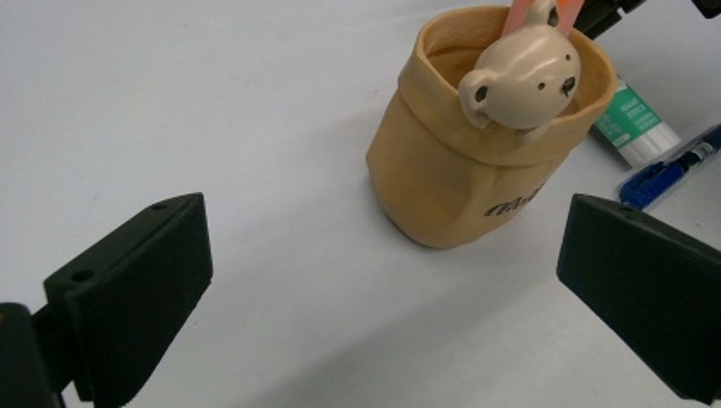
Q: What's the depth to the spot at pixel column 363, row 177, in m?
A: 0.191 meters
Q: depth check: the spot at pixel column 711, row 216 beyond the spot at pixel column 295, row 279? Write 1 for yes and 0 for no.
A: 1
Q: Where along the depth axis is the spot at pixel column 383, row 379, counting from the camera, in m?
A: 0.140 meters
